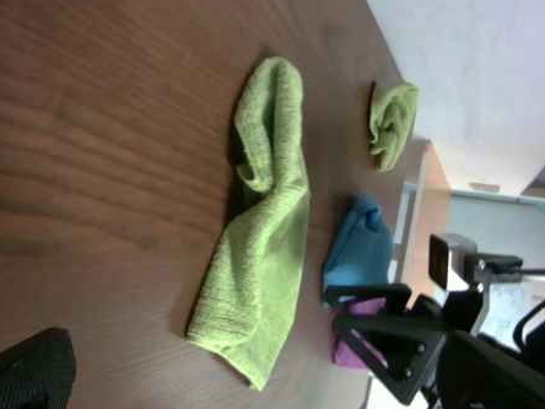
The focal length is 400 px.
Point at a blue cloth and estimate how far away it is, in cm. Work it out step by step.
Location: (356, 264)
Opposite edges: (333, 243), (392, 243)
Size in the image = 392 - 333 = 59 px
Real size ≈ 9.0 cm
Distance = focal length · real size / size in the image = 400 · 9.0 / 59 = 61.0 cm
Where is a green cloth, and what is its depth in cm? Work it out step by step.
Location: (244, 308)
Opposite edges: (232, 363), (297, 71)
Size in the image = √((297 - 232)² + (363 - 71)²) = 299 px
Real size ≈ 27.2 cm
Distance = focal length · real size / size in the image = 400 · 27.2 / 299 = 36.4 cm
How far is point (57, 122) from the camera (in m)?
0.195
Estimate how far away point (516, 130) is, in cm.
109.0
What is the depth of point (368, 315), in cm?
31.7
